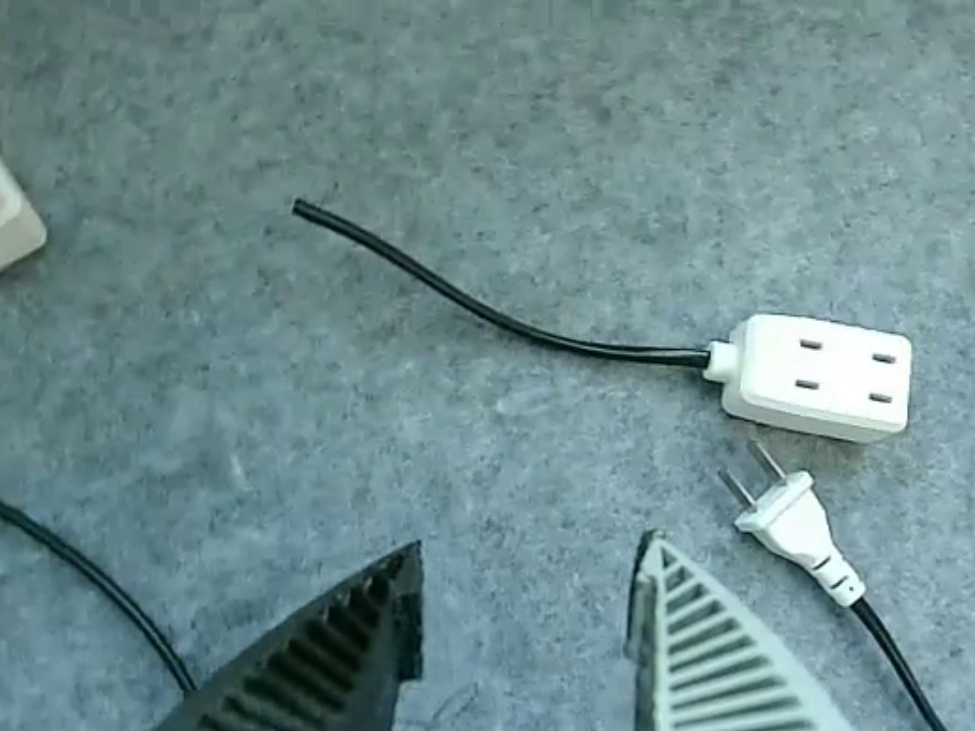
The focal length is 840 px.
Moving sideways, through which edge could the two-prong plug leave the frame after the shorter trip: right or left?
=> Right.
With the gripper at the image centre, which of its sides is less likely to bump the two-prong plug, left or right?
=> Left.
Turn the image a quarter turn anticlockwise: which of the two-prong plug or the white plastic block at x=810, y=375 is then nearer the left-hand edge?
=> The white plastic block.
